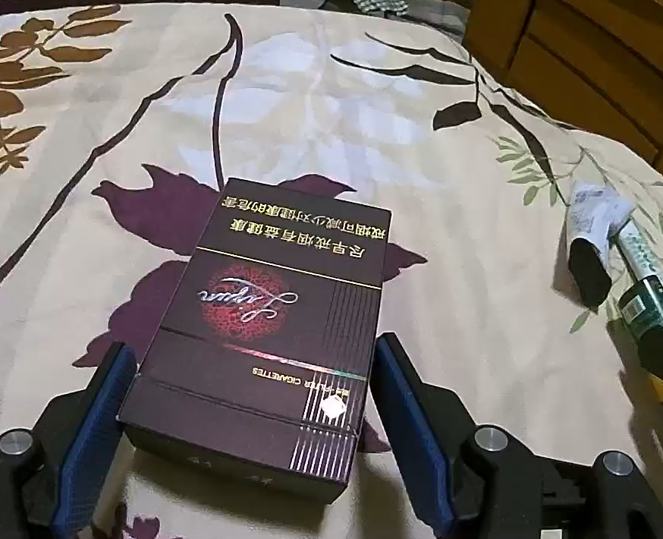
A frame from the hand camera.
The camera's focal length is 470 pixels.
What's the camera's distance to the point at (229, 485), in cm? Tell me briefly. The depth is 11.6 cm.
What's the camera's distance to the point at (140, 55), in cm? Tell me briefly. The depth is 28.2 cm.
What's the camera's distance to the point at (141, 267), in cm? Tell me briefly. The depth is 15.5 cm.
What's the camera's distance to the point at (519, 43), in cm? Tell me briefly. The depth is 147.0 cm.
What's the camera's distance to the point at (172, 394), in cm? Tell me briefly. The depth is 10.0 cm.
